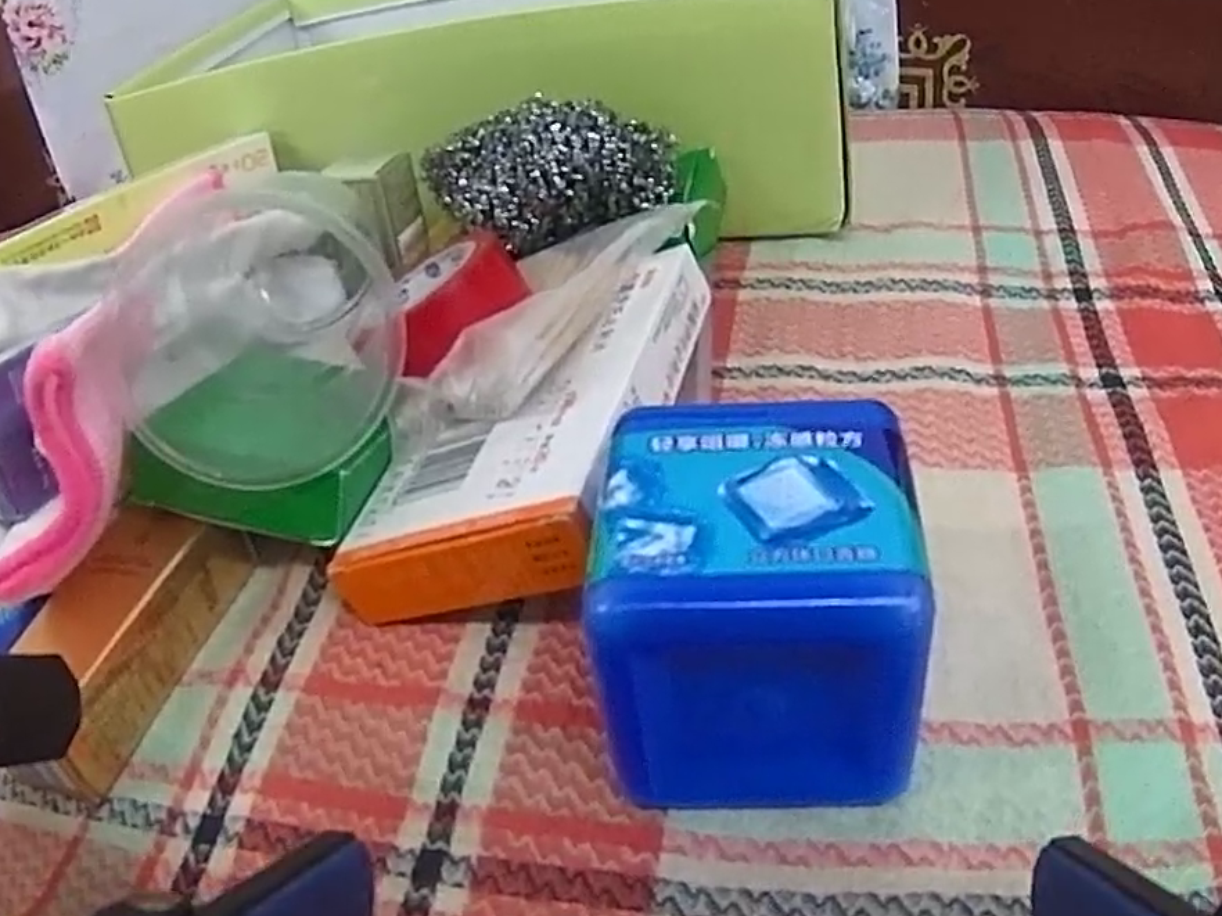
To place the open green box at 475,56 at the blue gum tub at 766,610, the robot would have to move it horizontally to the right in the image.
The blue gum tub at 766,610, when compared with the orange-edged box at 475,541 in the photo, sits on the right.
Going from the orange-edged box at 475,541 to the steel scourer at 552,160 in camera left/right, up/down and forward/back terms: 0.003 m right, 0.112 m up and 0.072 m forward.
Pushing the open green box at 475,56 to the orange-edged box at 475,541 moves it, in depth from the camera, closer
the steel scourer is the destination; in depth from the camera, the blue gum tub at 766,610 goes farther
